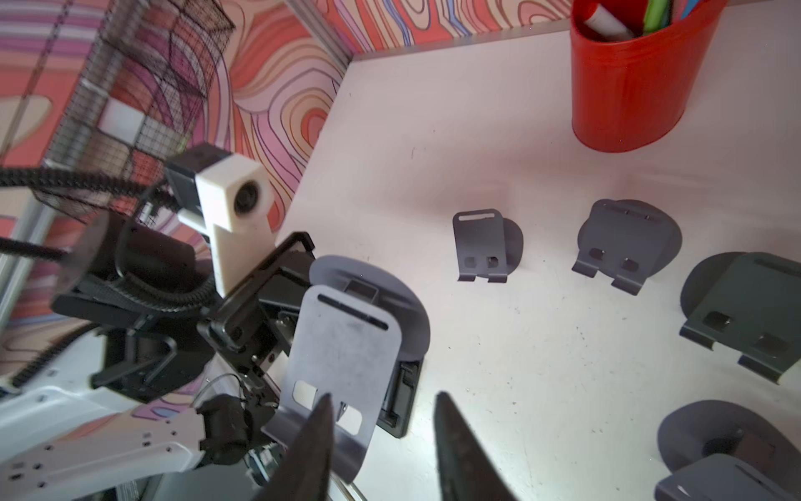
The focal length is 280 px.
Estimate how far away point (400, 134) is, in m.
0.56
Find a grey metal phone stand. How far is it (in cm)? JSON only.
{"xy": [630, 237], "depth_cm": 26.0}
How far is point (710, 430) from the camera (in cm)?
24.7
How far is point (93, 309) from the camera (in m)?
0.20
